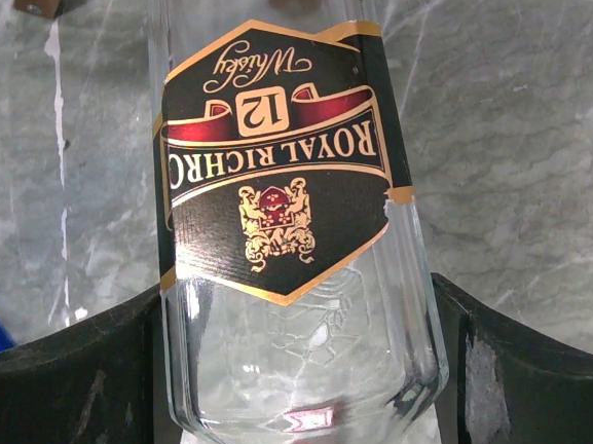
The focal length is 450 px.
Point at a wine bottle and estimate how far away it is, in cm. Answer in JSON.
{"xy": [305, 361], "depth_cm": 9.8}
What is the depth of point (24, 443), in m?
0.062
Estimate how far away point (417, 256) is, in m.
0.107
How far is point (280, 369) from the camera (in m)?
0.098
